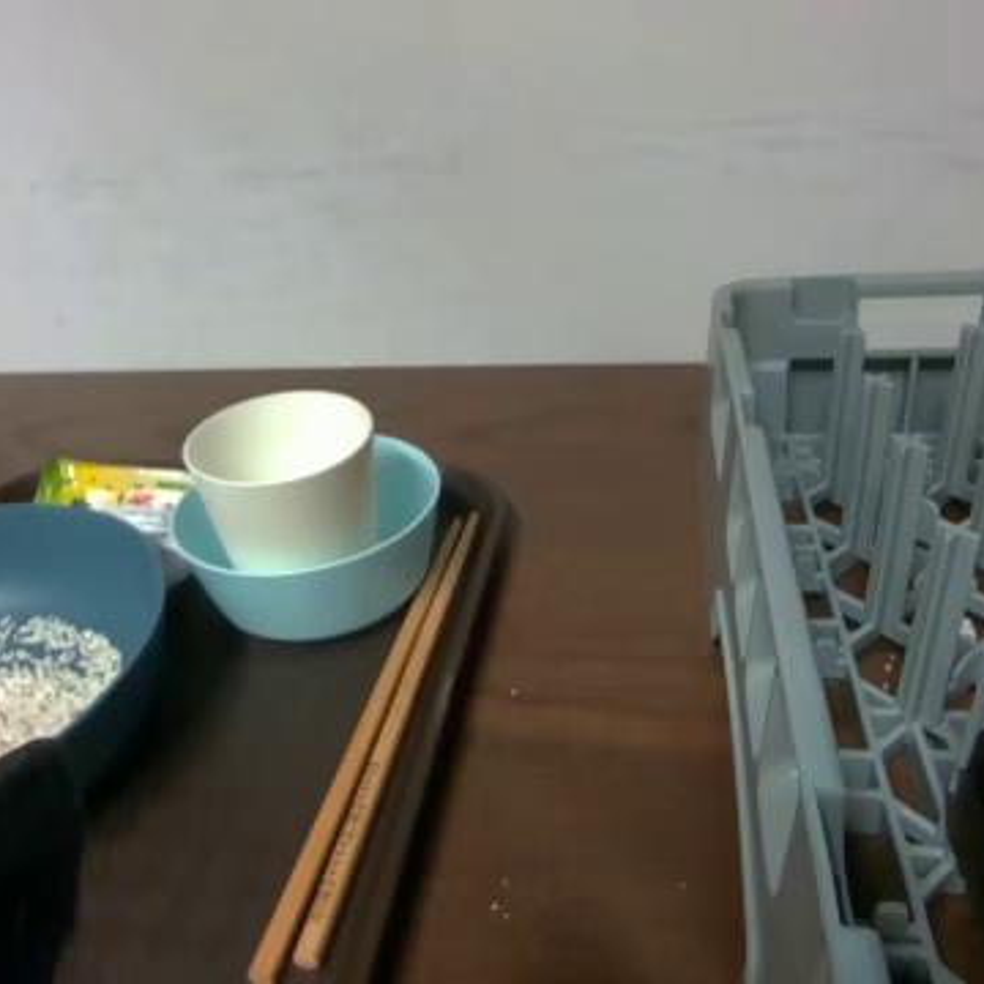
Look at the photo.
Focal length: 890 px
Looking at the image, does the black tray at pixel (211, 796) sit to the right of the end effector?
no

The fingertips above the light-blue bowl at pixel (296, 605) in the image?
No.

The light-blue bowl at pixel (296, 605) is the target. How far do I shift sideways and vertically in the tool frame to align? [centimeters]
The gripper should go 8.4 cm left and 12.0 cm down.

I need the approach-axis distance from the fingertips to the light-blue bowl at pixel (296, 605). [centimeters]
That'd be 23.2 cm.

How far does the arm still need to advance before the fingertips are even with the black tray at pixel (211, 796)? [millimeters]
166 mm more.

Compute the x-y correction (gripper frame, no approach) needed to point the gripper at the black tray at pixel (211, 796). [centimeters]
To center the black tray at pixel (211, 796) on the tool axis, the gripper moves 10.4 cm left and 15.7 cm down.

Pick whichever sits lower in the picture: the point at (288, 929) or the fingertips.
In the picture, the point at (288, 929) appears lower than the fingertips.

